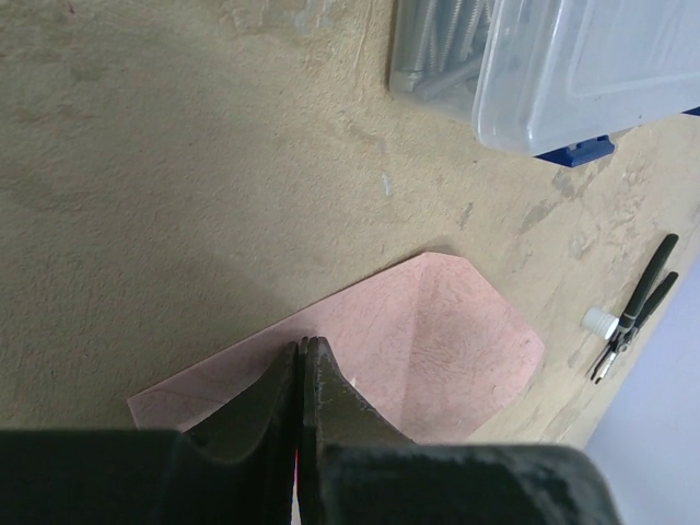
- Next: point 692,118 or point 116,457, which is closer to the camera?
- point 116,457
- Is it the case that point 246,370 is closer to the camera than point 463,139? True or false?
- true
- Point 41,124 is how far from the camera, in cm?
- roughly 7.8 cm
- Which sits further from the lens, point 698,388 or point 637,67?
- point 698,388
